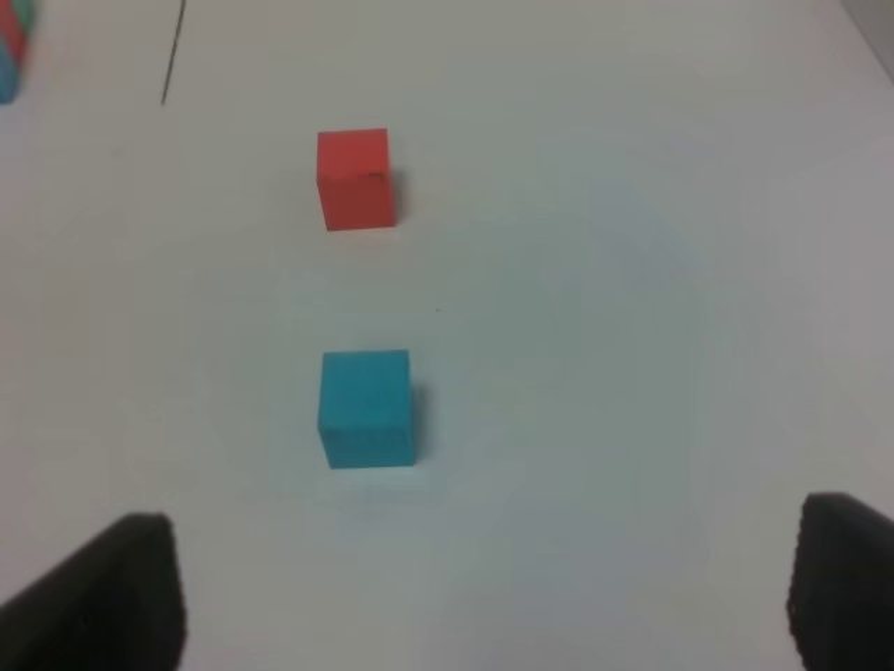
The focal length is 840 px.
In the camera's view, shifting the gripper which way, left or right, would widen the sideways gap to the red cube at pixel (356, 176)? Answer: Right.
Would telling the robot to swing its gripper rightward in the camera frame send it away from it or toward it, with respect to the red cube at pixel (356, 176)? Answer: Away from it.
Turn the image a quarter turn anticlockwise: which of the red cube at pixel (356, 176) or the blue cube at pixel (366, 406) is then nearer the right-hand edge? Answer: The blue cube.
